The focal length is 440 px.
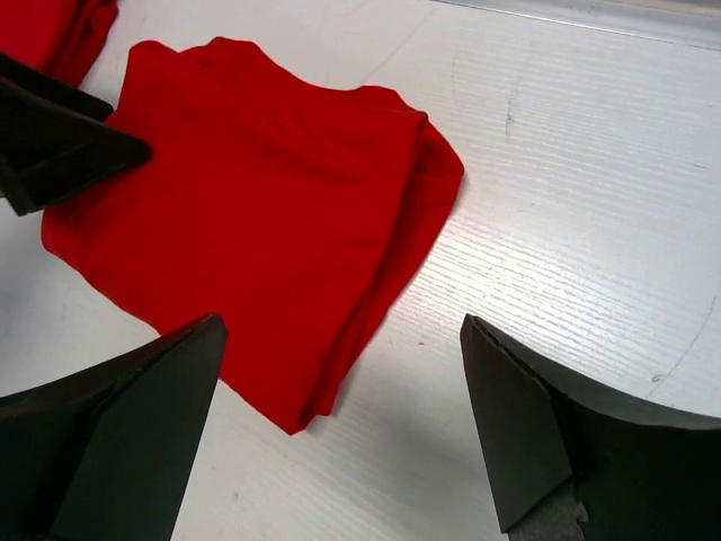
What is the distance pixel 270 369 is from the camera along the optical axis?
0.838 ft

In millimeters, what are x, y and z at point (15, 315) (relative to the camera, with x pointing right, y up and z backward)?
(-297, -32, -374)

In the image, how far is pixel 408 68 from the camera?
294 millimetres

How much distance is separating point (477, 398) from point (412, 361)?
0.133m

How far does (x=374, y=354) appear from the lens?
10.70 inches

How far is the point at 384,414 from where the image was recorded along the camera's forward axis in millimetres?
265

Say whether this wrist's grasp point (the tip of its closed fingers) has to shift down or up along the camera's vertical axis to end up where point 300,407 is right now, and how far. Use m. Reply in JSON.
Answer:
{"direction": "down", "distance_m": 0.057}

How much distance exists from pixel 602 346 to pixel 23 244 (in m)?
0.456

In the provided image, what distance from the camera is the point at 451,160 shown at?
0.268 m

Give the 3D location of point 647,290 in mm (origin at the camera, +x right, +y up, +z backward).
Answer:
(151, -7, -231)

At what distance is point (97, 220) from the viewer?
11.87 inches

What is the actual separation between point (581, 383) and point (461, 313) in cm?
17.1

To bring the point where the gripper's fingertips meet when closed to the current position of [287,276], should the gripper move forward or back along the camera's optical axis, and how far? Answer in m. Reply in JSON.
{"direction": "forward", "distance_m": 0.108}

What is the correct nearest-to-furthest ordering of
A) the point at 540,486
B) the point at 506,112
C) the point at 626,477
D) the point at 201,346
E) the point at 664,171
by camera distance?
the point at 626,477 < the point at 540,486 < the point at 201,346 < the point at 664,171 < the point at 506,112

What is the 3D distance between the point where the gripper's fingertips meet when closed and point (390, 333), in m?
0.125

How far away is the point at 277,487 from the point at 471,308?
0.166 metres

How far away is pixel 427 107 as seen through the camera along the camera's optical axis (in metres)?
0.285

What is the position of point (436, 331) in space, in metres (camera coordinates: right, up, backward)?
(0.045, -0.032, -0.263)

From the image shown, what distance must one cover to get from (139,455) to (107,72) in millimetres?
401

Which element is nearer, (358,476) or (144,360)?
(144,360)

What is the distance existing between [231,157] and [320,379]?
149 mm

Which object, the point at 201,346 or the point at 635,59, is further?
the point at 635,59

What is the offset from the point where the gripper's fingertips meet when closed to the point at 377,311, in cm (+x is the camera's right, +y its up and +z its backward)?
(1.7, -0.4, -11.8)

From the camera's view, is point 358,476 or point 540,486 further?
point 358,476

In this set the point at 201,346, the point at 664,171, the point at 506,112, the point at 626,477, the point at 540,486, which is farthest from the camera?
the point at 506,112

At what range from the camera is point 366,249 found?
244mm

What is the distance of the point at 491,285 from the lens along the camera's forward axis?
256 millimetres
